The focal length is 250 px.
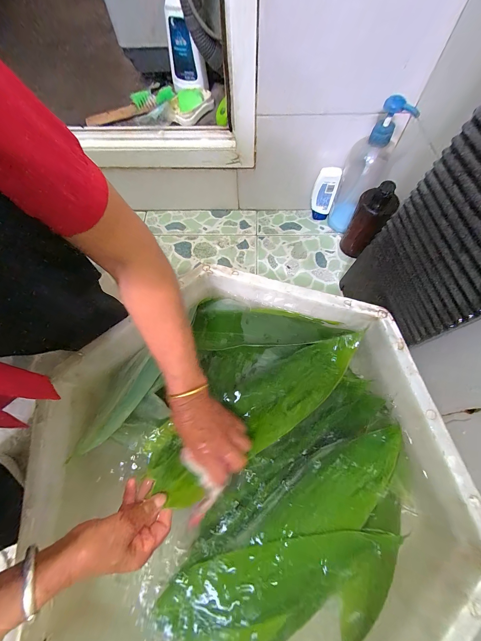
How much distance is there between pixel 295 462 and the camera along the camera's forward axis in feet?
1.155

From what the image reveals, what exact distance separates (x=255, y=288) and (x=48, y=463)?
0.402 m

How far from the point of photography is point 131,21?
1.951ft

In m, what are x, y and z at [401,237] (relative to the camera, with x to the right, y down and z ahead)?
(0.246, -0.127, 0.374)

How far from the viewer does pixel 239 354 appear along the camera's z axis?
0.429 m

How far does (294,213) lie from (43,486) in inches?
28.72

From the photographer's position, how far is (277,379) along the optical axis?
0.411m

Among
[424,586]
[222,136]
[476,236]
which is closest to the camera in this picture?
[476,236]

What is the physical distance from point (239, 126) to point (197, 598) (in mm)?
770

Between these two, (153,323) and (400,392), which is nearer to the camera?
(153,323)

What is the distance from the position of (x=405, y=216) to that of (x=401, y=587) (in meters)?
0.488

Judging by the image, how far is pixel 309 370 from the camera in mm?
408

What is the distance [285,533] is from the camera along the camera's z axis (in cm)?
32.0

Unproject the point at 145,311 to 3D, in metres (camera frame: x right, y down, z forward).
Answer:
(-0.116, -0.011, 0.299)

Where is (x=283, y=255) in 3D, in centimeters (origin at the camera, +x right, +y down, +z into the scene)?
(10.5, -15.9, 60.3)

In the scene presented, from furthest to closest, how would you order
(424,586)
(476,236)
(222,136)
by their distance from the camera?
1. (222,136)
2. (424,586)
3. (476,236)

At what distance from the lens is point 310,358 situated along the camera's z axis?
1.354ft

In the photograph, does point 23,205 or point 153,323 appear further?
point 153,323

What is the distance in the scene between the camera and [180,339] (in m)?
0.319

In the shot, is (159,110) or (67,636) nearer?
(67,636)

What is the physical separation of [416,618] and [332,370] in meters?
0.284

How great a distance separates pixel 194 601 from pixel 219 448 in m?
0.171

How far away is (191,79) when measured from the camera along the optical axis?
0.604 metres
